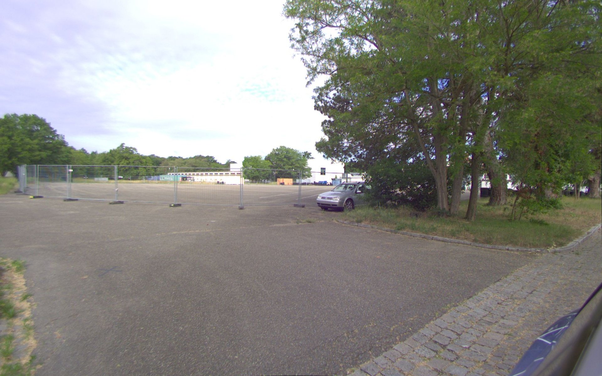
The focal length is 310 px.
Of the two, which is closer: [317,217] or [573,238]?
[573,238]

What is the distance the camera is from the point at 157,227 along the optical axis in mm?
9174

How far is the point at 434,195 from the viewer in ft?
41.2

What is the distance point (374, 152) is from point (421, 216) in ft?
32.0

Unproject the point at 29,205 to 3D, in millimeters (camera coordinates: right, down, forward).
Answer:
(-12879, 961, 14974)

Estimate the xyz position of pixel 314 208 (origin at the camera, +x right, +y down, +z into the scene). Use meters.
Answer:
(0.88, 1.22, 16.14)

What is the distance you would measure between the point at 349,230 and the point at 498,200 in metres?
12.8

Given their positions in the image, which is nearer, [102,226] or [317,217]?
[102,226]

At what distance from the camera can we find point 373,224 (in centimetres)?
1033

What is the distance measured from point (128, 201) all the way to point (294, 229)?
1272cm

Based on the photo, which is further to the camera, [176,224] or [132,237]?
[176,224]

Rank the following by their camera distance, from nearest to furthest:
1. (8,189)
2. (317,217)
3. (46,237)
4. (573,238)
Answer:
(46,237)
(573,238)
(317,217)
(8,189)

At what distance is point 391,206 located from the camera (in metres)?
12.5

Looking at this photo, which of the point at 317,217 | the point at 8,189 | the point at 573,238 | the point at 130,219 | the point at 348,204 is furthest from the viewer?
the point at 8,189

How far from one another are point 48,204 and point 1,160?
5726 centimetres

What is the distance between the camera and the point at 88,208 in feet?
45.8

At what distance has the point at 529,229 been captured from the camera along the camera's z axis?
30.1 feet

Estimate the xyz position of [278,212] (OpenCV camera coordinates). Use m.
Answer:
(-0.82, 1.23, 14.10)

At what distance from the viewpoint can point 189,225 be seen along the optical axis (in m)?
9.81

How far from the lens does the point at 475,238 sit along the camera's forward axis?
815cm

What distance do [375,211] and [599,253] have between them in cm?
616

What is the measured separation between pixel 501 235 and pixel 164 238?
8723 mm

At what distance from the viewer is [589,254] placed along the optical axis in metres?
7.29
